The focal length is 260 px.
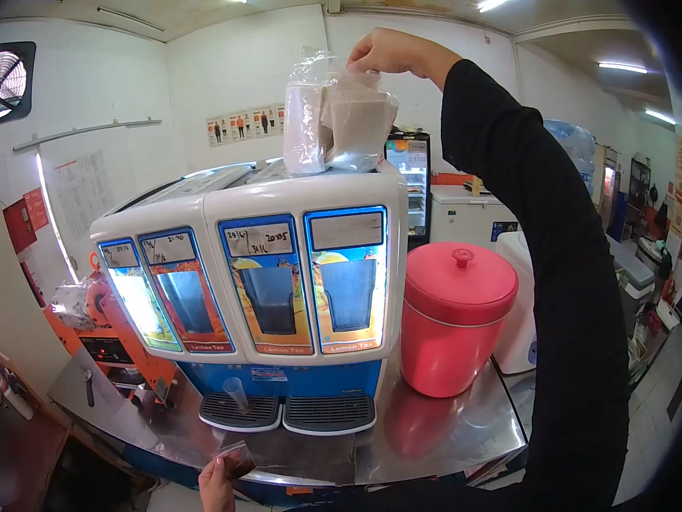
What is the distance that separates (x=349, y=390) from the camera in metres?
0.682

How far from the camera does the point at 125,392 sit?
623 mm

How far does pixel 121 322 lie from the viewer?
0.523m

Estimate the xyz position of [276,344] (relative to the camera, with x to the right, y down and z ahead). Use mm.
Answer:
(-113, 158, 441)

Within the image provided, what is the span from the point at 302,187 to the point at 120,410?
125.5 cm

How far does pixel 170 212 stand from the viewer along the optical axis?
0.326m

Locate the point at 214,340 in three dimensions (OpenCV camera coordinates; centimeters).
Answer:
(-23.6, 16.0, 43.8)

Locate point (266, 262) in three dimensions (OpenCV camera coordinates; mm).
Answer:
(-106, 9, 365)

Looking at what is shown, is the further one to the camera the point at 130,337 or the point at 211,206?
the point at 130,337

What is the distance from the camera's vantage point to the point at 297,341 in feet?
1.429

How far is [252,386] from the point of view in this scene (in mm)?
651

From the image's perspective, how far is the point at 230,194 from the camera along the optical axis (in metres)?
0.337

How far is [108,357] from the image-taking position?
531 mm

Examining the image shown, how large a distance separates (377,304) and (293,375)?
15.88 inches

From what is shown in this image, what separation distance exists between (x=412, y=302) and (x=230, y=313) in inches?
16.35

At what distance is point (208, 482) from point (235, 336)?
0.291 meters

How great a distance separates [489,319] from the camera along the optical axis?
56.6cm

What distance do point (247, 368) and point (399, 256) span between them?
51.4cm

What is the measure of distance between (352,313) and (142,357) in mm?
667
